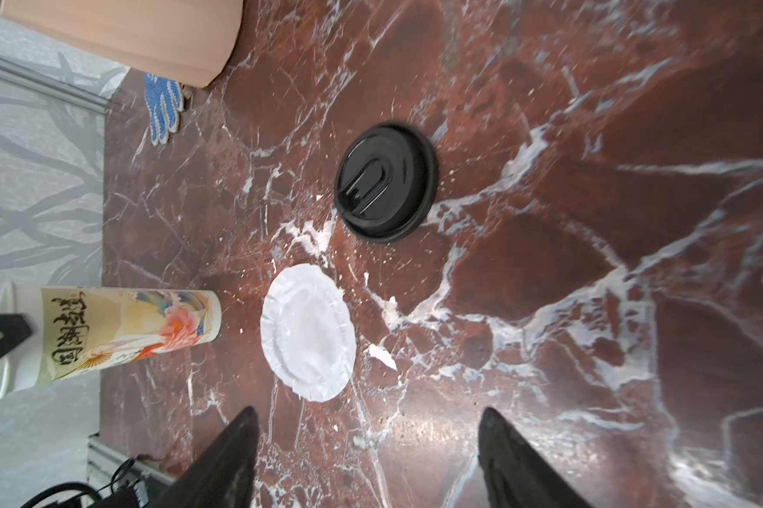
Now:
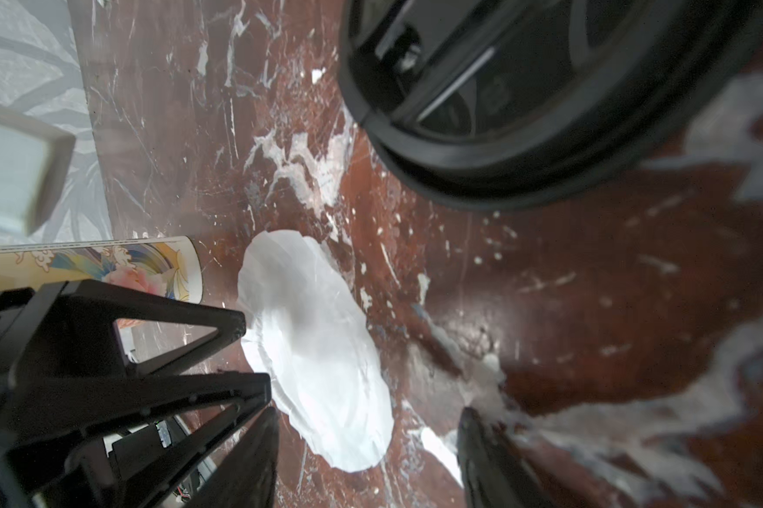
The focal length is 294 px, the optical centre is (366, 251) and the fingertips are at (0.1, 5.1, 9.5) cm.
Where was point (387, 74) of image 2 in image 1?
[350, 199]
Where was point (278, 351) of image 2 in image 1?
[286, 343]
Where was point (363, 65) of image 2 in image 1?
[342, 197]
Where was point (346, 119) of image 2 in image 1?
[332, 214]
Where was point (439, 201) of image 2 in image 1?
[369, 240]
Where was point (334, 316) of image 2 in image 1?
[325, 304]
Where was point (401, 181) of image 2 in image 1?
[356, 236]
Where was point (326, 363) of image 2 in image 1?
[319, 334]
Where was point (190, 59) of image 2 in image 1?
[237, 184]
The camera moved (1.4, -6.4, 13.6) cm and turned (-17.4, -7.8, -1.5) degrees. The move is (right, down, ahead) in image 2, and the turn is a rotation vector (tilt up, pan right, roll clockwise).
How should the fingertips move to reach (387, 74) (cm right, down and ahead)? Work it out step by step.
In image 1: (350, 199)
Lens distortion: small
With the camera's turn undone = (350, 199) rotated by (17.4, 7.8, 1.5) degrees = (394, 98)
Disparity in y = 98 - 74 = 24 px
Pixels from centre = 98 - 251 = -153 px
Depth = (focal length * move down - pixels from centre * move ahead) / disparity = (294 * (-6.4) - (-153) * 13.6) / 24 = (-1881.6 - (-2080.8)) / 24 = 199.2 / 24 = 8.3 cm
Right of the camera ~ 0.6 cm
Down from the camera ~ -4.7 cm
From the fingertips = (right, down, depth) - fingertips = (0.6, -4.7, 8.3) - (0.1, 5.1, 9.5) = (0.5, -9.8, -1.2) cm
Would closing now pinch that exact spot? no
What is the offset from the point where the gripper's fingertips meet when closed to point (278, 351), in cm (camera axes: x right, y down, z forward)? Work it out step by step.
In image 1: (286, 343)
Lens distortion: small
With the camera's turn undone = (286, 343) rotated by (17.4, 7.8, 1.5) degrees = (329, 248)
Disparity in y = 248 - 351 = -103 px
Pixels from centre = 248 - 251 = -3 px
Depth = (focal length * move down - pixels from centre * move ahead) / disparity = (294 * (-6.4) - (-3) * 13.6) / (-103) = (-1881.6 - (-40.8)) / (-103) = -1840.8 / (-103) = 17.9 cm
Right of the camera ~ -5.3 cm
Down from the camera ~ 5.7 cm
From the fingertips = (right, down, depth) - fingertips = (-5.3, 5.7, 17.9) - (0.1, 5.1, 9.5) = (-5.4, 0.6, 8.4) cm
Would closing now pinch that exact spot? no
